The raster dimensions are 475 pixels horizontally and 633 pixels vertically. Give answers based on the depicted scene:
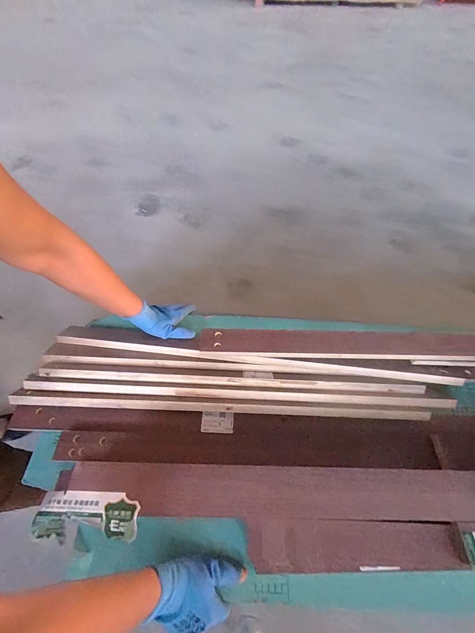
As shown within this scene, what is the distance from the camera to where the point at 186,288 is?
1502 mm

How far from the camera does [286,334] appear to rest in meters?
0.490

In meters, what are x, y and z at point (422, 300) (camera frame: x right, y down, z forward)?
(1.049, -0.090, 1.534)

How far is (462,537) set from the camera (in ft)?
1.294

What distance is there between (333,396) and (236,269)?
43.75 inches

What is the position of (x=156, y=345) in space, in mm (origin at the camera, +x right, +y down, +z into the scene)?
(-173, 63, 581)

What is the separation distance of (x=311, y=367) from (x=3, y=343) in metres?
1.381

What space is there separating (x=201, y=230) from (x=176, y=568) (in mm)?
1506

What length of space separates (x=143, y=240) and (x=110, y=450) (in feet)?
4.716

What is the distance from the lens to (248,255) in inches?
61.29

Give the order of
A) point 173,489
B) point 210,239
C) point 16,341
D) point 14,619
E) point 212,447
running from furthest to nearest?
point 210,239 → point 16,341 → point 212,447 → point 173,489 → point 14,619

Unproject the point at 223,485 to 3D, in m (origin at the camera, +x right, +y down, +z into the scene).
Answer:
(-0.020, 0.235, 0.378)

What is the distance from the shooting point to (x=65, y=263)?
0.392m

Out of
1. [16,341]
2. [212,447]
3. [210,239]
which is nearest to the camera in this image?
[212,447]

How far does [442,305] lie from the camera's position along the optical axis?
148.8 centimetres

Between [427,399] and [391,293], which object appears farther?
[391,293]

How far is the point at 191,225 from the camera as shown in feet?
5.326

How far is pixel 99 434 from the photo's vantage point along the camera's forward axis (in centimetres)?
50.0

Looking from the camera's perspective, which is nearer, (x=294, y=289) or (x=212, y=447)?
(x=212, y=447)

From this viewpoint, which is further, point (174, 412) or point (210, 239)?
point (210, 239)

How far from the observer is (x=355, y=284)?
157.6 cm

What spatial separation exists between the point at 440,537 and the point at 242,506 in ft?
1.009

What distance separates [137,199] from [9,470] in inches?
65.63
